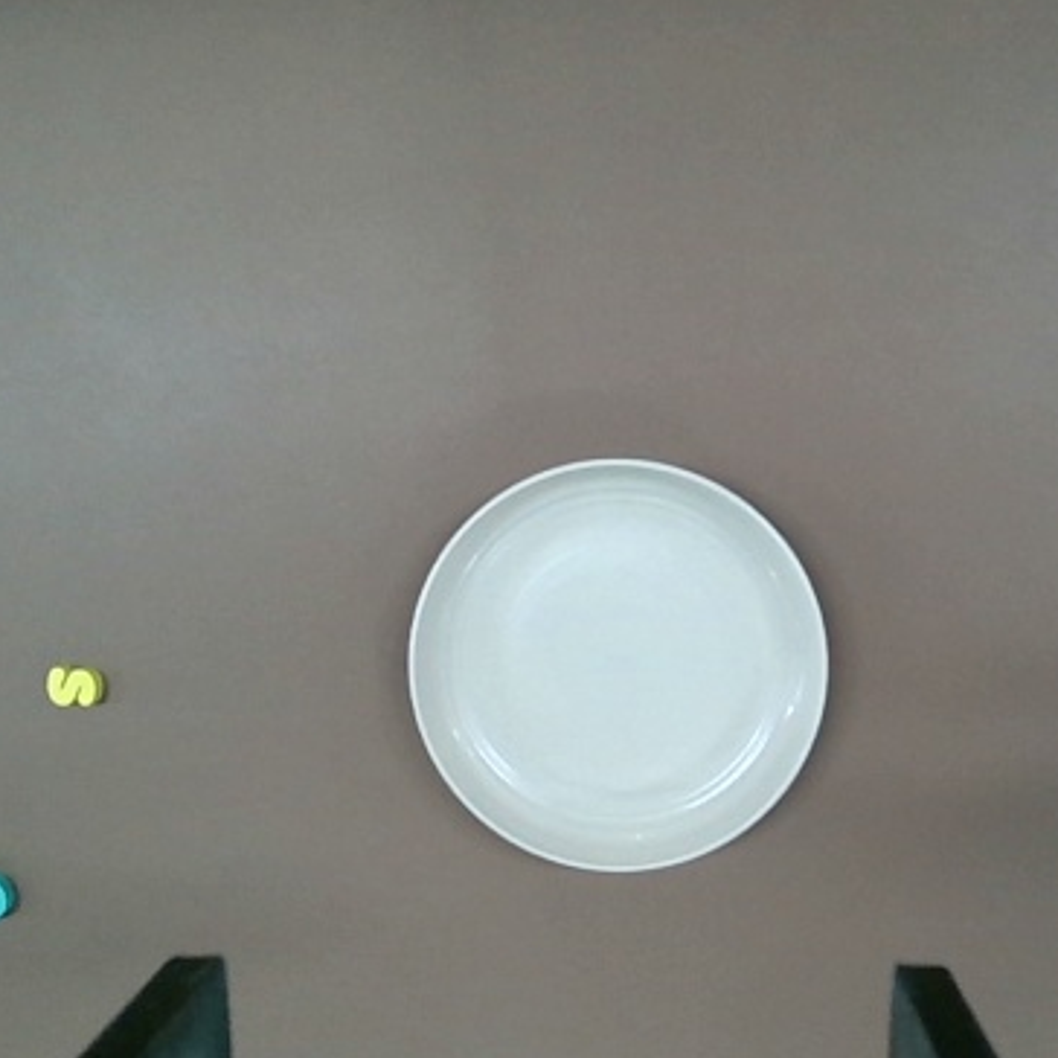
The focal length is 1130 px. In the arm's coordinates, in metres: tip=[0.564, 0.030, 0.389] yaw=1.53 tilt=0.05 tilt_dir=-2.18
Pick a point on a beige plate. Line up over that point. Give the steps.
Beige plate: pixel (614, 667)
Going straight down, the gripper lands at: (647, 631)
Gap right in the picture ≈ -0.016 m
Gap up in the picture ≈ -0.017 m
Picture right, in the arm's axes = (cos(yaw), sin(yaw)) = (cos(1.53), sin(1.53)) = (0.041, 0.999)
Picture up, in the arm's axes = (-sin(yaw), cos(yaw)) = (-0.999, 0.041)
Move = gap right * picture right + gap up * picture up = -0.016 * (0.041, 0.999) + (-0.017) * (-0.999, 0.041) = (0.016, -0.017) m
New position = tip + move = (0.564, 0.030) + (0.016, -0.017) = (0.580, 0.013) m
Distance to move = sqrt(0.016^2 + (-0.017)^2) = 0.023 m
Lined up to begin with (within 0.02 m)? 0.023 >= 0.02, so no
